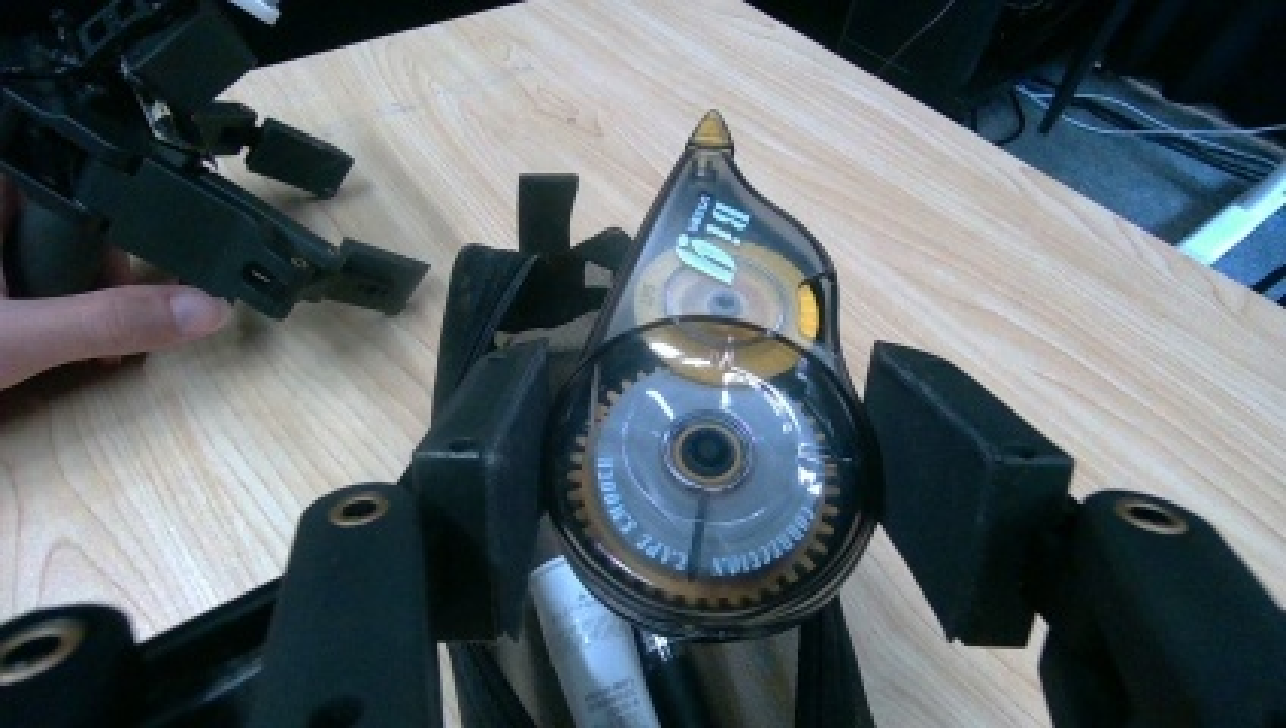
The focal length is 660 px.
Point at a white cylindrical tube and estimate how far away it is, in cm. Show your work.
Pixel: (586, 632)
Edge pixels: (553, 658), (632, 635)
Apparent size = √((632 − 553)² + (658 − 635)²) = 82 px
True size ≈ 2.2 cm
Distance = focal length × true size ÷ apparent size = 660 × 2.2 ÷ 82 = 17.7 cm
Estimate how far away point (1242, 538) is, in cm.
23.9
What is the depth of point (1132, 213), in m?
1.390
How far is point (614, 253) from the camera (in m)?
0.214
